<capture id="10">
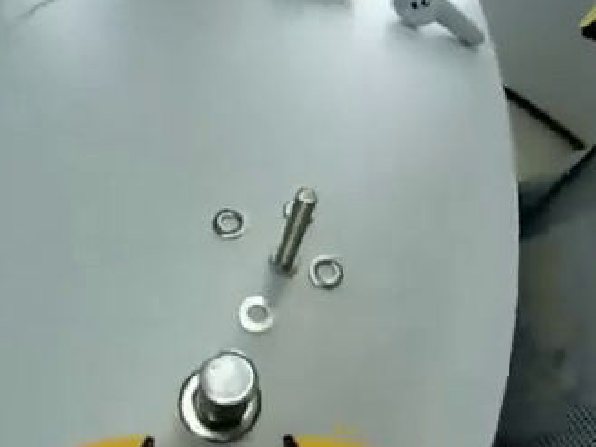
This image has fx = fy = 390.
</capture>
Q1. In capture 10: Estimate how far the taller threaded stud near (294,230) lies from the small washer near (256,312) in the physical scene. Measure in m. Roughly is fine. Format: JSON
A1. {"answer_m": 0.05}

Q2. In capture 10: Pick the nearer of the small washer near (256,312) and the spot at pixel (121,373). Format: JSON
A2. {"answer": "spot at pixel (121,373)"}

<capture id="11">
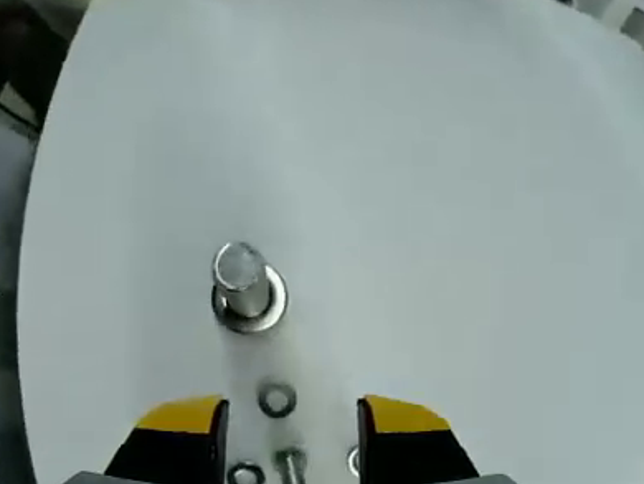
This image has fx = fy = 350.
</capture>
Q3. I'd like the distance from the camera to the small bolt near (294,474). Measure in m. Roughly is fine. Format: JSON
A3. {"answer_m": 0.12}

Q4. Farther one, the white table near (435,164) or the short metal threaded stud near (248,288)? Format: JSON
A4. {"answer": "white table"}

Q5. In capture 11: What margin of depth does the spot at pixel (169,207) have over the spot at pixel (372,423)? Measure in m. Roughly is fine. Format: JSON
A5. {"answer_m": 0.11}

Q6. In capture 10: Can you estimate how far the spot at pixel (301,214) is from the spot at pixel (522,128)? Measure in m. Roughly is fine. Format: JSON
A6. {"answer_m": 2.11}

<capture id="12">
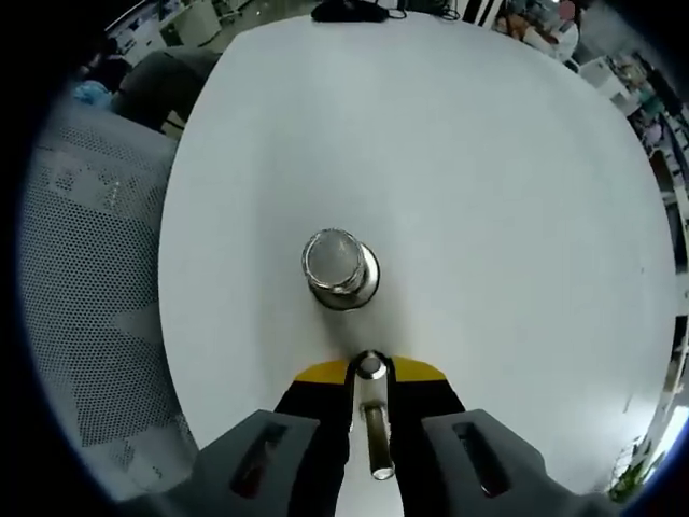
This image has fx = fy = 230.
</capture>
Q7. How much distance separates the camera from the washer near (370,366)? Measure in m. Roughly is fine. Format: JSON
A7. {"answer_m": 0.12}

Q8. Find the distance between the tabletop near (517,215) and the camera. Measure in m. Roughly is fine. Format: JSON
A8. {"answer_m": 0.14}

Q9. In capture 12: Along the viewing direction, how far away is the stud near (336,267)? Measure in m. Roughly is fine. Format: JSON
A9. {"answer_m": 0.06}

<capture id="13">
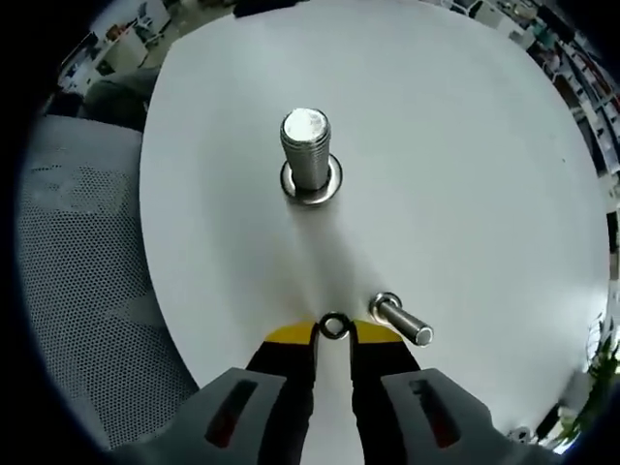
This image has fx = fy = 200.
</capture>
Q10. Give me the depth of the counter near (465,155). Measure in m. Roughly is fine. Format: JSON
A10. {"answer_m": 0.14}

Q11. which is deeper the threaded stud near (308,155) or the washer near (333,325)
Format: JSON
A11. {"answer": "washer"}

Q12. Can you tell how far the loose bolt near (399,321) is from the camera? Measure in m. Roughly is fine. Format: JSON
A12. {"answer_m": 0.08}

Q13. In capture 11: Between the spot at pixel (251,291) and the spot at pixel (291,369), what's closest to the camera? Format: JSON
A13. {"answer": "spot at pixel (251,291)"}

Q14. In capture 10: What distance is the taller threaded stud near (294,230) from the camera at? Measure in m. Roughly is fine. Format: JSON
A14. {"answer_m": 0.18}

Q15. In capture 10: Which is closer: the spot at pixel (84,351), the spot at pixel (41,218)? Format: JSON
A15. {"answer": "spot at pixel (84,351)"}

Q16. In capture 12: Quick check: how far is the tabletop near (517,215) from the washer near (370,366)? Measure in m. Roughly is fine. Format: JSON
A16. {"answer_m": 0.15}

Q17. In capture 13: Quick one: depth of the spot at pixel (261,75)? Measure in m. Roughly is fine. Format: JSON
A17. {"answer_m": 0.15}

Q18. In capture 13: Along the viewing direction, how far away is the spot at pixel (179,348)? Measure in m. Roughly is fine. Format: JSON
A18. {"answer_m": 0.12}

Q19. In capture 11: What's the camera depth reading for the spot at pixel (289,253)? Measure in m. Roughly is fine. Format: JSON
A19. {"answer_m": 0.19}

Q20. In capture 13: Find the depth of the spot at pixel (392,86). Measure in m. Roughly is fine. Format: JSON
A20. {"answer_m": 0.15}

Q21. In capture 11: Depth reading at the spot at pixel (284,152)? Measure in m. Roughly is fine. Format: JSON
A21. {"answer_m": 0.22}

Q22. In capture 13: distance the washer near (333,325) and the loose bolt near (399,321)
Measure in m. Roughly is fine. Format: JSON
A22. {"answer_m": 0.05}

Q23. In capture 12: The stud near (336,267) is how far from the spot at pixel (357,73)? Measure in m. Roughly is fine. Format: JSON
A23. {"answer_m": 0.20}

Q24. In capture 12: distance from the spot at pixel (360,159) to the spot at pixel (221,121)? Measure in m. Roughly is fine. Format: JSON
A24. {"answer_m": 0.14}

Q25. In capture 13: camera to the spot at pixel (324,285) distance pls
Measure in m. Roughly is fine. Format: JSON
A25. {"answer_m": 0.13}

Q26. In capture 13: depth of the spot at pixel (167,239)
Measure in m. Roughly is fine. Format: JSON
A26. {"answer_m": 0.13}

